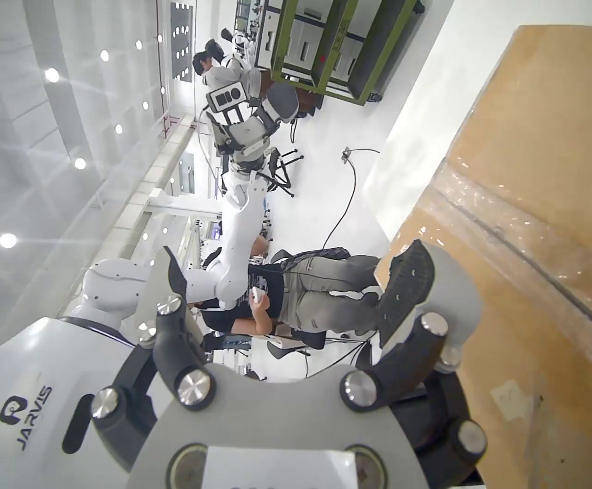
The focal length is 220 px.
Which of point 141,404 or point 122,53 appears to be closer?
point 141,404

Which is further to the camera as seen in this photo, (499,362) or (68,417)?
(68,417)

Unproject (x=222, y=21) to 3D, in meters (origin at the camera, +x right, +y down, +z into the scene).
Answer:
(-1.513, -4.610, 4.406)

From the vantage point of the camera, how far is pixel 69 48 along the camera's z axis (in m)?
3.057

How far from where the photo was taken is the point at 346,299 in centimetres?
89.9

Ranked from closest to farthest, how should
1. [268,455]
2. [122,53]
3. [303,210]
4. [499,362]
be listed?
[268,455] → [499,362] → [303,210] → [122,53]

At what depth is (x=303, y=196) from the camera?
2.781 metres

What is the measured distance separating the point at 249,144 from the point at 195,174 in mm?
6013

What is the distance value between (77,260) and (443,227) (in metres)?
5.554

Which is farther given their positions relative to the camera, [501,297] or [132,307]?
[132,307]

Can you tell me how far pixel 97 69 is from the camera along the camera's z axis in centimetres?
364.5

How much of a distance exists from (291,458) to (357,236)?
1.659 metres

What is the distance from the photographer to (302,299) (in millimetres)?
1028

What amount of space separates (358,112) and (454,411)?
82.03 inches

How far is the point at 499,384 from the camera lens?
0.124 m

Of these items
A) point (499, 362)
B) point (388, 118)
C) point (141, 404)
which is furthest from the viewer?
point (388, 118)

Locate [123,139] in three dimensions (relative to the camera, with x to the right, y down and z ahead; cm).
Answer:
(-369.7, -210.1, 458.6)

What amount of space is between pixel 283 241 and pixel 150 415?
3265 millimetres

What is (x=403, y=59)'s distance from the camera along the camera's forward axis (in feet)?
4.360

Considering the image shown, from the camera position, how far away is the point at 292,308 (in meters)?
1.043

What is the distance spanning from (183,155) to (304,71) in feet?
16.382

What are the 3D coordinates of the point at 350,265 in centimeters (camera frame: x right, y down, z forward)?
(24.9, 12.6, 93.2)

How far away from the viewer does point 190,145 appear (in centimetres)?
541.2
